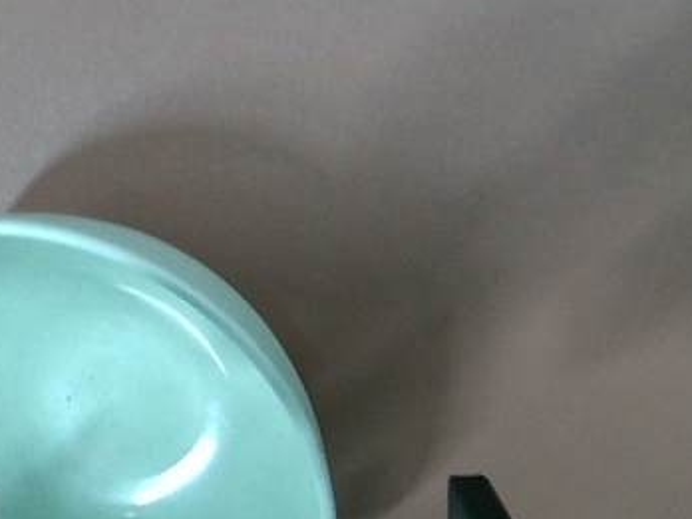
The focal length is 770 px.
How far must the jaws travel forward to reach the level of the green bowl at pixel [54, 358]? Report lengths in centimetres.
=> 5.0 cm
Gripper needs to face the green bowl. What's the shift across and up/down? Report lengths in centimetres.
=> 5.0 cm left, 1.3 cm up
